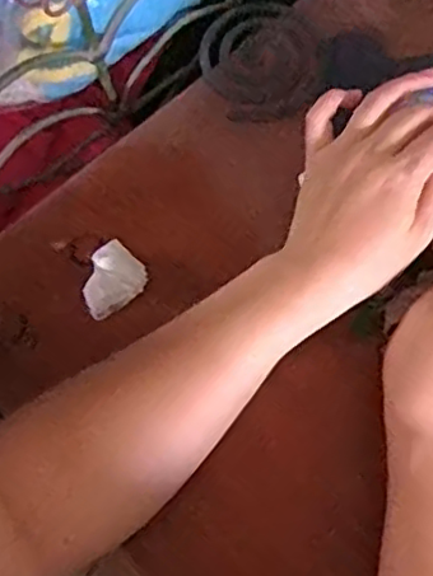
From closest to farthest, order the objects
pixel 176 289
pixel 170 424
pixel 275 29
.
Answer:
pixel 170 424 < pixel 176 289 < pixel 275 29

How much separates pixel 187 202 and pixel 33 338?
0.133 m

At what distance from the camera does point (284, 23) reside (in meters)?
0.563

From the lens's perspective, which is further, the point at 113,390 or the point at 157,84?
the point at 157,84

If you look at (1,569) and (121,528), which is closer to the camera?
(1,569)

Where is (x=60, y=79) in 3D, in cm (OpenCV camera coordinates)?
(-11.1, -15.0, 54.0)

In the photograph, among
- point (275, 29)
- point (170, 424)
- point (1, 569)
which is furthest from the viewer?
point (275, 29)

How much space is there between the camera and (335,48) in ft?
1.819

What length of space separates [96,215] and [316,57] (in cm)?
20.2

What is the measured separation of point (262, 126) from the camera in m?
0.526

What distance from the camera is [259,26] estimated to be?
561mm

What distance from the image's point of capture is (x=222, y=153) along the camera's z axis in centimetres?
51.9

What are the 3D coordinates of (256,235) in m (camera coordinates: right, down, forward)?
(0.027, -0.035, 0.501)

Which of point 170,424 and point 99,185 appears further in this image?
point 99,185

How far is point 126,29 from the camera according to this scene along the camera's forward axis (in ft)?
1.713

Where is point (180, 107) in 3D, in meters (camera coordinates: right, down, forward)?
(-0.026, -0.129, 0.534)

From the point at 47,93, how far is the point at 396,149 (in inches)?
10.53

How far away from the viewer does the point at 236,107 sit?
0.531m

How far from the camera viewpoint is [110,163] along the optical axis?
1.713 ft

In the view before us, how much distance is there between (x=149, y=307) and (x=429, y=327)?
0.596 feet

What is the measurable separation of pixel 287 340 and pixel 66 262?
16.3 centimetres

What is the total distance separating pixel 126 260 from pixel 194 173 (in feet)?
0.269

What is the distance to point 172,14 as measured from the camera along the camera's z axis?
0.545 meters
